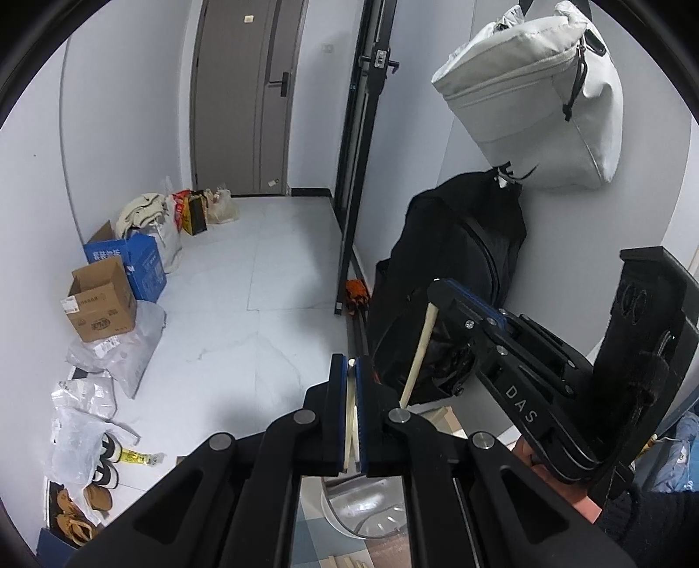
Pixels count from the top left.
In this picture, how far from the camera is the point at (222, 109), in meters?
around 1.589 meters
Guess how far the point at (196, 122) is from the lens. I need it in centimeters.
around 159.8 centimeters
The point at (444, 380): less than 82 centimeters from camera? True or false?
true
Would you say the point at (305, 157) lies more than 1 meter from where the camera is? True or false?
true
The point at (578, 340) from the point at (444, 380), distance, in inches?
around 10.3 inches
